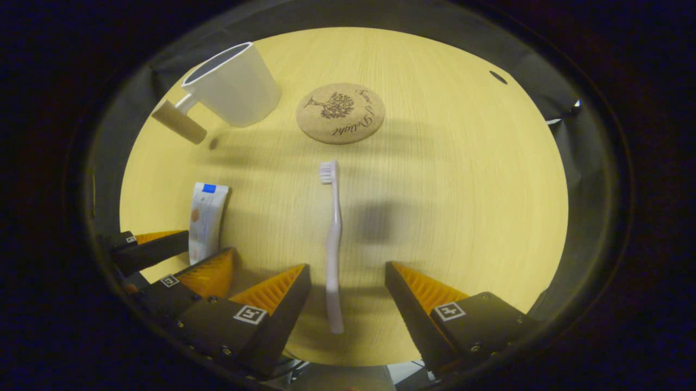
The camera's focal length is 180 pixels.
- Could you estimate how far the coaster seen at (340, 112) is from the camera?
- It's about 0.154 metres away.
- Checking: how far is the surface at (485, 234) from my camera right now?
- 0.140 metres, roughly.
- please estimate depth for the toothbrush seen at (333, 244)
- 0.138 metres from the camera.
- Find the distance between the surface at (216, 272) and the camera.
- 0.100 metres from the camera.
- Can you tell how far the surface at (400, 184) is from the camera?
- Approximately 0.148 metres.
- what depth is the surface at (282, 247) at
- Around 0.142 metres.
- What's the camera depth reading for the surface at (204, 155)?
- The camera is 0.153 metres from the surface at (204, 155).
